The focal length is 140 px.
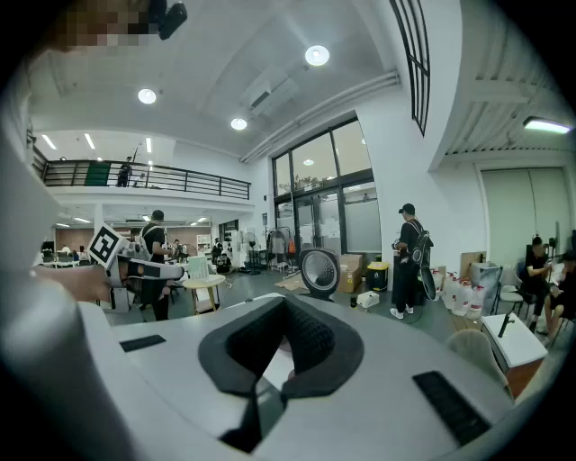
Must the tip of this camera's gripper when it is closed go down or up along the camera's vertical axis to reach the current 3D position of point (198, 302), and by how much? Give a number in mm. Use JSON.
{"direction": "down", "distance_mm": 1038}

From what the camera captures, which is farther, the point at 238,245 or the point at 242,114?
the point at 238,245

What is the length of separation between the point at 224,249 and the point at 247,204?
201.5 cm

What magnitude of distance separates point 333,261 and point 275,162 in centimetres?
525.2

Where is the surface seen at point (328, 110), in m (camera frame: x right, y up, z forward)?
(1.188, 3.308, 3.014)

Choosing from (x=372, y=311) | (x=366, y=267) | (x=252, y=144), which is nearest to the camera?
(x=372, y=311)

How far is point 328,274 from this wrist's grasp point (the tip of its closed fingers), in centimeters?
66.8

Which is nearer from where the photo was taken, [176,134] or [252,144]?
[176,134]

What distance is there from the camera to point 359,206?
3.15m

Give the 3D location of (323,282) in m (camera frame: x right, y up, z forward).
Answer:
(0.214, -0.306, 0.724)

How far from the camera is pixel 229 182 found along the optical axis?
4.65 metres

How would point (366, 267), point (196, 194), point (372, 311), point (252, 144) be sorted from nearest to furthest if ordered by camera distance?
point (372, 311)
point (366, 267)
point (196, 194)
point (252, 144)

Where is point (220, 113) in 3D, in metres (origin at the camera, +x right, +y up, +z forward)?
(-1.902, 3.364, 3.072)

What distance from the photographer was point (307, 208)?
13.682ft

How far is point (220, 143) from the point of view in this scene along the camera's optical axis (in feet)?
13.66

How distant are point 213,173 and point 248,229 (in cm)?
242.9

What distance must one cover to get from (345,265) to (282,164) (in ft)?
13.48

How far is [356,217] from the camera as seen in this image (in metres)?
3.19

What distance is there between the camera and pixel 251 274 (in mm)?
4164

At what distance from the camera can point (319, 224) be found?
12.827ft

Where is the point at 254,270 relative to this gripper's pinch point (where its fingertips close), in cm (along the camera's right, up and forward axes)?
(-104.6, -136.8, 427.2)

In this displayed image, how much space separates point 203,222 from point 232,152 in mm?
3197

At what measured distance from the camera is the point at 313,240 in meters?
4.01

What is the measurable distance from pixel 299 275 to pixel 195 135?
18.213 feet

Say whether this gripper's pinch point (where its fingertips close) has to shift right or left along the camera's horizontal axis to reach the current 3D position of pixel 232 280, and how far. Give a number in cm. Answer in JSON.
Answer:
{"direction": "left", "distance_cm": 150.3}

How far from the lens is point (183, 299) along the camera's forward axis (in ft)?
7.27

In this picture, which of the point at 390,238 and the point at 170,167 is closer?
the point at 390,238
